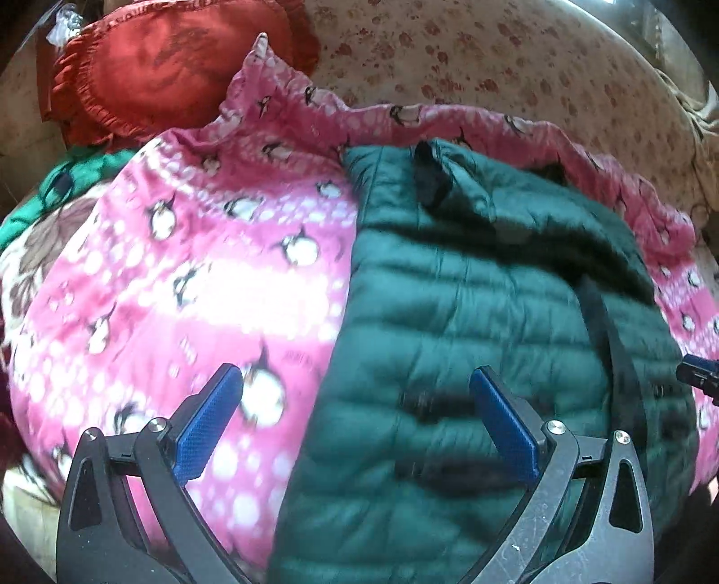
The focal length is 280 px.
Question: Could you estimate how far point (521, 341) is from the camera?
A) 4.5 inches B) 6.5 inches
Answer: B

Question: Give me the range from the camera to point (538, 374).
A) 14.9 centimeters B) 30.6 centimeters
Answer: A

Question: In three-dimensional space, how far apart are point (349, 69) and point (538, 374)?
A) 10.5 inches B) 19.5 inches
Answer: B

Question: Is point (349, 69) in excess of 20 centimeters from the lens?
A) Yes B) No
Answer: A

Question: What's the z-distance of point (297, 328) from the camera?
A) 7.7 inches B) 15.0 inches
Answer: A

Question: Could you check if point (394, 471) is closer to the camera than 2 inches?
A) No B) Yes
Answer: A

